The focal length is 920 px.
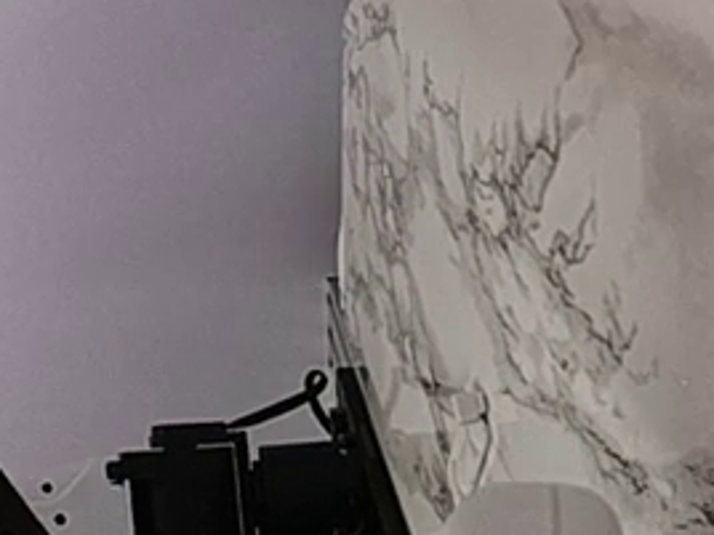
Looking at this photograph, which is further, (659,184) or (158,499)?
(158,499)

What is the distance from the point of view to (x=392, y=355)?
0.457 metres

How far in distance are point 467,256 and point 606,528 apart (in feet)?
0.755

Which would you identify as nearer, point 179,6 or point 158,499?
point 158,499

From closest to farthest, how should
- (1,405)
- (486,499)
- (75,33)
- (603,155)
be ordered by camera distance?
(486,499), (603,155), (75,33), (1,405)

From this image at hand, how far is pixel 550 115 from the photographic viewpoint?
0.215m

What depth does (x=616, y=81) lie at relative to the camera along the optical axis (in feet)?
0.576

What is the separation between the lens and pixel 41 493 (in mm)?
471

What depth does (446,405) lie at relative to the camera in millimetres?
343

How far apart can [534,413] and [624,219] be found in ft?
0.260

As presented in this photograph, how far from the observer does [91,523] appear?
1.554ft

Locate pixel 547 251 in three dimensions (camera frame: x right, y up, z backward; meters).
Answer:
(0.047, 0.004, -0.224)

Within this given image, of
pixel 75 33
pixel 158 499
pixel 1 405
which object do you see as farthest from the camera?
pixel 1 405

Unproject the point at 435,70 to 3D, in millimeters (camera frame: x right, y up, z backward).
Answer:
(29, 73, -333)

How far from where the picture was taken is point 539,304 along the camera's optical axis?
232mm

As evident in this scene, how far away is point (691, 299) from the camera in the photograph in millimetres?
152

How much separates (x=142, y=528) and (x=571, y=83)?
375 millimetres

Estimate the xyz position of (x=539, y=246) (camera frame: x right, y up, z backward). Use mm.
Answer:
(46, 5, -229)

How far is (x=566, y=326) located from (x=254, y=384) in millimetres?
552

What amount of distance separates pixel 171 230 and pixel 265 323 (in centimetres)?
10.6

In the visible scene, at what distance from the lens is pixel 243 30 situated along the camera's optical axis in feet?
2.048

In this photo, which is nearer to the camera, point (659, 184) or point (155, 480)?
point (659, 184)

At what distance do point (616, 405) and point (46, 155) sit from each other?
548 millimetres
